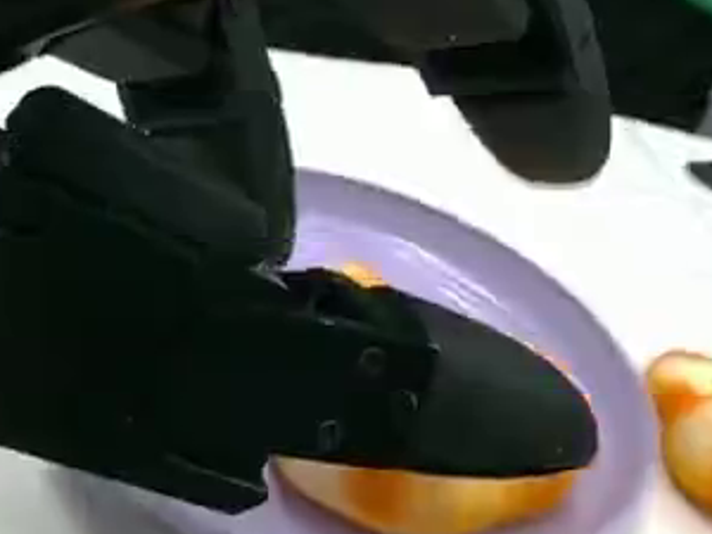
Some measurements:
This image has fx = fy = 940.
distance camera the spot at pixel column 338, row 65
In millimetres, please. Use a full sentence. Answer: The camera sees the spot at pixel column 338, row 65 at a depth of 564 millimetres.
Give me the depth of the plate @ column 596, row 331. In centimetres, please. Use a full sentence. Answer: The depth of the plate @ column 596, row 331 is 34.7 centimetres.
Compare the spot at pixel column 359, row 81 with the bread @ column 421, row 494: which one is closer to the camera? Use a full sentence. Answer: Between the spot at pixel column 359, row 81 and the bread @ column 421, row 494, the lens is nearest to the bread @ column 421, row 494.
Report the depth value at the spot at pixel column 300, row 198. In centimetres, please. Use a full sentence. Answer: Looking through the camera, the spot at pixel column 300, row 198 is about 36.1 centimetres away.
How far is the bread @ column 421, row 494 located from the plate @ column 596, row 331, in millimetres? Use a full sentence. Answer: The segment joining the bread @ column 421, row 494 and the plate @ column 596, row 331 has a length of 126 millimetres.
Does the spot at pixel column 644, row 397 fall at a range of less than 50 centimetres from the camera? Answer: yes
